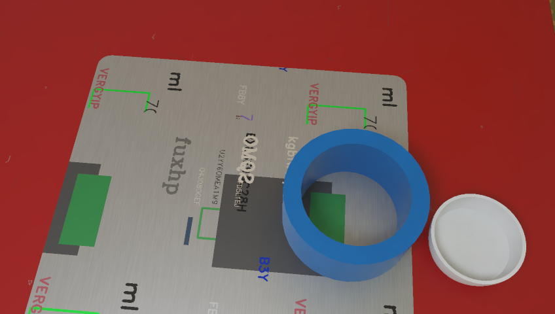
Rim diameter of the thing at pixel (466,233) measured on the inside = 6.2 cm
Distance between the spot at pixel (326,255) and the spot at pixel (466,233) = 12.1 cm
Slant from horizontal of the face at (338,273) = 90 deg
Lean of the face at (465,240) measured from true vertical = 90 deg
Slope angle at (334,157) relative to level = 90 deg
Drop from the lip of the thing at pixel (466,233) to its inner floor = 1.7 cm
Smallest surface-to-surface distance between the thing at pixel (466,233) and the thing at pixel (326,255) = 0.8 cm
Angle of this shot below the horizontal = 63 deg
